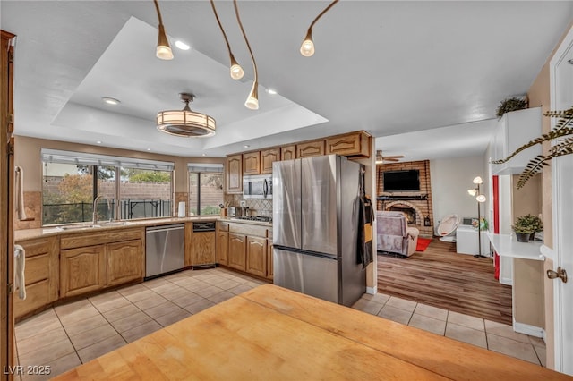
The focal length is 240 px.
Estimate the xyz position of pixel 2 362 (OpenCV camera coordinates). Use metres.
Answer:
(-1.35, 0.82, 1.12)

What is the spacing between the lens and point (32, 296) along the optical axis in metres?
2.67

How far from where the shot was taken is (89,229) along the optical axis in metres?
3.21

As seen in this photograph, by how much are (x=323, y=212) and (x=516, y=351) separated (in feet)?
6.96

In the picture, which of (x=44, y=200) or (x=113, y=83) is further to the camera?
(x=44, y=200)

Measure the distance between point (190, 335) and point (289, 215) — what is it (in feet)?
7.24

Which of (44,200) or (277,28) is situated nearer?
(277,28)

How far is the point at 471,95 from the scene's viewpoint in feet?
6.77

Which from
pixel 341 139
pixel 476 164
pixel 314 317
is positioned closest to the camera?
pixel 314 317

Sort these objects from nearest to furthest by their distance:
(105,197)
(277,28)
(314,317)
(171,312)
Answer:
(314,317) → (277,28) → (171,312) → (105,197)

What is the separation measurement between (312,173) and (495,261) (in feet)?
12.6

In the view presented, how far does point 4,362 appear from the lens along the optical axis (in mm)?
1146

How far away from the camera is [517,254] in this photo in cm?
193

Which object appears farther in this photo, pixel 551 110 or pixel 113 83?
pixel 113 83

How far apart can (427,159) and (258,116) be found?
6176 millimetres

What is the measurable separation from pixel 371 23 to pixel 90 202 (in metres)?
4.66

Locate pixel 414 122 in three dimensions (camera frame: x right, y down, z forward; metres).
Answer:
(1.55, -0.82, 2.85)

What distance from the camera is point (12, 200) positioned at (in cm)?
120

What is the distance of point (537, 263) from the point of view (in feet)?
7.63

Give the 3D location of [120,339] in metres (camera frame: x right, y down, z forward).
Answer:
(-1.62, 1.46, 2.30)

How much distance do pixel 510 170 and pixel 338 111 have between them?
1622mm

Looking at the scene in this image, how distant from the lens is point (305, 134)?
3.29m

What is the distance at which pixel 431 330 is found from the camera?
2.41 meters
